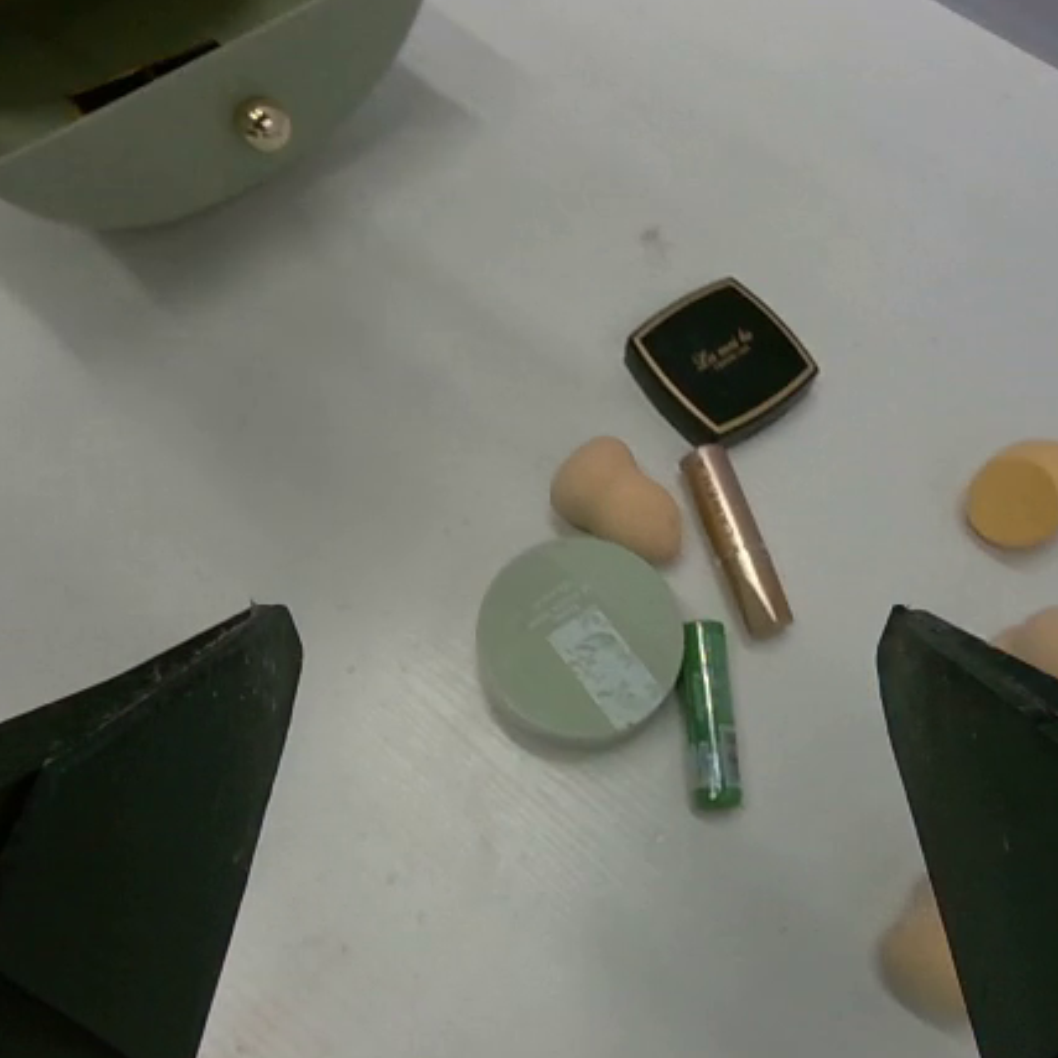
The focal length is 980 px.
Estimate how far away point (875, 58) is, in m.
0.539
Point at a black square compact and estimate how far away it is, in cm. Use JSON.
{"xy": [719, 358], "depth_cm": 42.1}
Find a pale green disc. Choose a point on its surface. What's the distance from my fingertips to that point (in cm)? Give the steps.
Where the fingertips would meet: pixel (581, 628), depth ≈ 14.9 cm
Pale green disc: pixel (583, 640), depth ≈ 35.2 cm
Forward = object depth - fingertip depth = 35.2 - 14.9 = 20.3 cm
Right of the fingertips ≈ 0.1 cm
Down from the fingertips ≈ 3.3 cm
Total distance = √(forward² + right² + down²) = √(20.3² + 0.1² + 3.3²) = 20.6 cm
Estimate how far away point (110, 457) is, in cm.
39.8
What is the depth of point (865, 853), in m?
0.354
